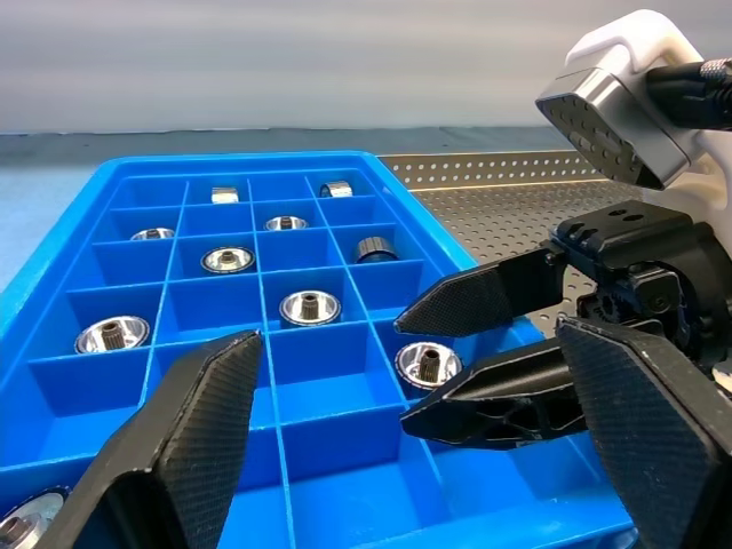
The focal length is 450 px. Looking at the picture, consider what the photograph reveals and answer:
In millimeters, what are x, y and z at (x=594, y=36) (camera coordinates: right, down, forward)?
(64, -70, 126)

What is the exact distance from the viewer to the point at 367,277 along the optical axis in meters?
0.277

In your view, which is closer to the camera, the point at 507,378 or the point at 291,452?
the point at 507,378

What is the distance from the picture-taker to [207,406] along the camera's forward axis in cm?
7.3

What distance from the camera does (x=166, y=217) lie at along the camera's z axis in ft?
1.066

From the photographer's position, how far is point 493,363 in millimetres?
124

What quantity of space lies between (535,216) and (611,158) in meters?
0.353

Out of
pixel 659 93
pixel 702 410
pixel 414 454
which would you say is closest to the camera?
pixel 702 410

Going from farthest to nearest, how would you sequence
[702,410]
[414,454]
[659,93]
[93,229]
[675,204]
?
[93,229] > [414,454] > [675,204] > [659,93] > [702,410]

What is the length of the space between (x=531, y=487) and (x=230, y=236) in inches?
8.91

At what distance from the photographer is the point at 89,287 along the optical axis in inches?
10.17

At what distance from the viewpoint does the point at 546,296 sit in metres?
0.186

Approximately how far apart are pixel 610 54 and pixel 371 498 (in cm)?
17.4

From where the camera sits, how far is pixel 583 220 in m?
0.162

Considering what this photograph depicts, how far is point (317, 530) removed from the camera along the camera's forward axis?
17.0cm

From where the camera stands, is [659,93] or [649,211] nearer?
[659,93]

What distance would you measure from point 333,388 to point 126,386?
0.098m

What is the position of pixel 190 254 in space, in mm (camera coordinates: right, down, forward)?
(-116, -17, 291)

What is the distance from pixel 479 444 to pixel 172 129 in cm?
63.3

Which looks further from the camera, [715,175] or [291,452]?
[291,452]

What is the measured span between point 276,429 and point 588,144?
0.478ft

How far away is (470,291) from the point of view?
18.9cm

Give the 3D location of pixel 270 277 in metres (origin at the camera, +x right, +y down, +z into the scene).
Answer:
(-0.057, -0.002, 0.261)
